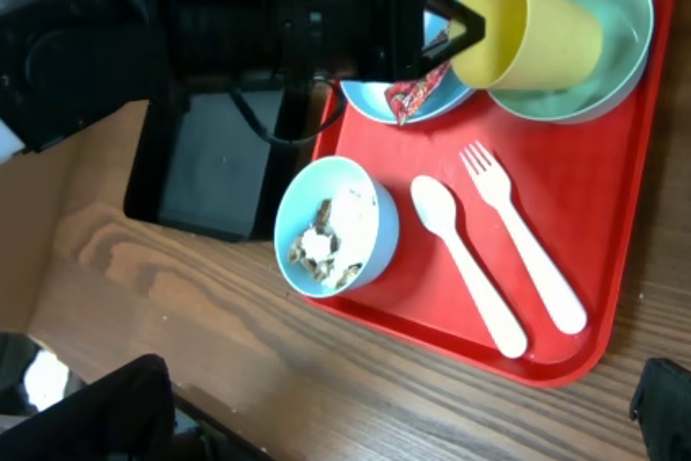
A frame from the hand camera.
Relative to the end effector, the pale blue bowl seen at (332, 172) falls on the left.
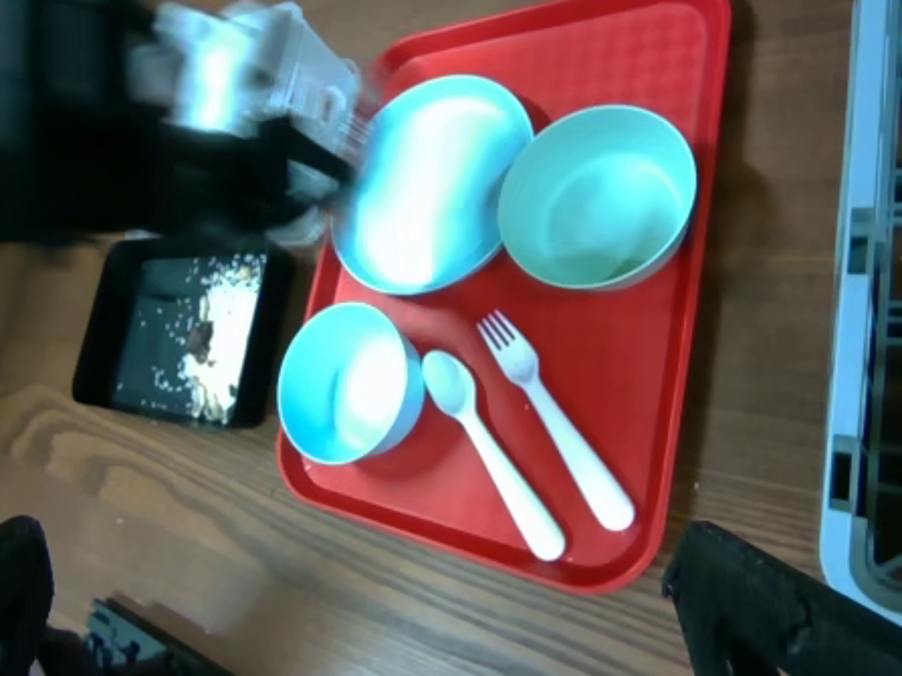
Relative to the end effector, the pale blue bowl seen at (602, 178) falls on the right.
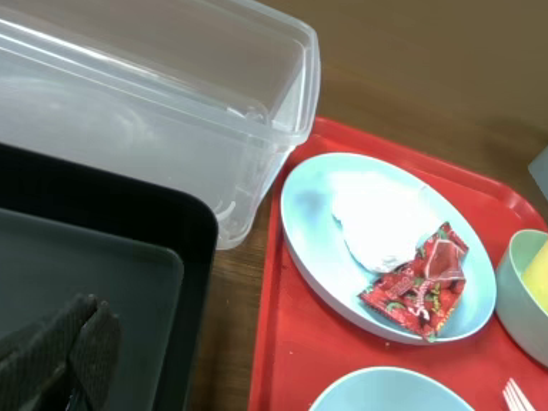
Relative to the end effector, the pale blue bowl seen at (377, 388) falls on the right.
